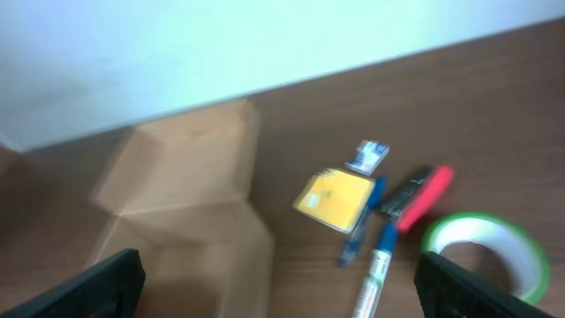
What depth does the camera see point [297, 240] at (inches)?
Depth: 15.0 inches.
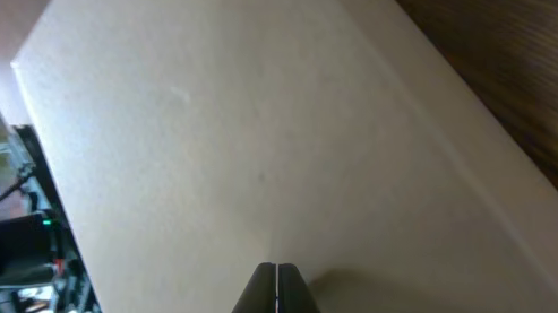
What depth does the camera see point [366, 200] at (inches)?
Depth: 3.5 inches.
